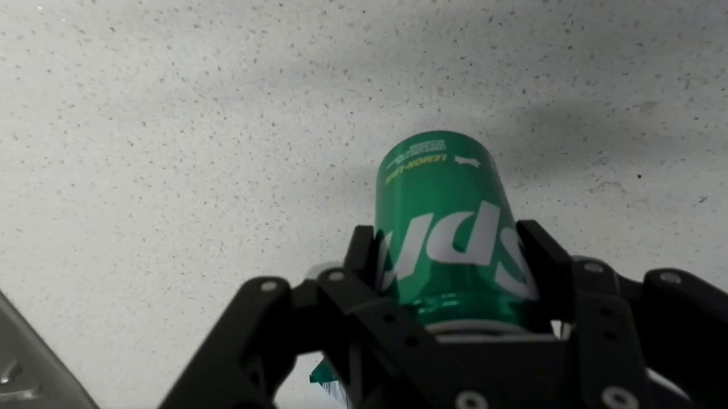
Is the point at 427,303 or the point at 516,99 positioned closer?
the point at 427,303

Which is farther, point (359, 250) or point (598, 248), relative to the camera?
point (598, 248)

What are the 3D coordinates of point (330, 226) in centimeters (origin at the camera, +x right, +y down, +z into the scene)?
(-3.0, 2.1, 32.7)

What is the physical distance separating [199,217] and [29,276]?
17.9cm

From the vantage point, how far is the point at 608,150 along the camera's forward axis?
0.934ft

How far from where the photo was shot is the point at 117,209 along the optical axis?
1.058 feet

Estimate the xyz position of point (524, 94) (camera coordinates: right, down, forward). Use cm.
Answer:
(9.9, -6.7, 26.4)

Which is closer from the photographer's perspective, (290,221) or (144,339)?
(290,221)

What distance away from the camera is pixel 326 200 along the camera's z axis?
31.3 centimetres

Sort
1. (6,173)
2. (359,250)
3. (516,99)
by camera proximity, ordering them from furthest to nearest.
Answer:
(6,173) > (516,99) > (359,250)

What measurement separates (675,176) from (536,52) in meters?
0.145

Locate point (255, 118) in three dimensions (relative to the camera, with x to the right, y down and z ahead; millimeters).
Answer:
(-75, -54, 277)

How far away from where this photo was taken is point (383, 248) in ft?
0.482

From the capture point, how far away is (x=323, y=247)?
33.9 cm

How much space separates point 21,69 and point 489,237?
0.303 m

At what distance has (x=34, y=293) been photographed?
37.7cm

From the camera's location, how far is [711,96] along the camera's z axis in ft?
0.859

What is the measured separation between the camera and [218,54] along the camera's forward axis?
25.5cm

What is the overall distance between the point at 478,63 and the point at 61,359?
19.52 inches

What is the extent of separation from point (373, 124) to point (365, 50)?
0.158ft

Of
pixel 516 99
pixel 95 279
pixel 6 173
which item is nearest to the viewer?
pixel 516 99

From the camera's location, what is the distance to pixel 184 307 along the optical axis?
382 millimetres

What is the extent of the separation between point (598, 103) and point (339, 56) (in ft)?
0.549
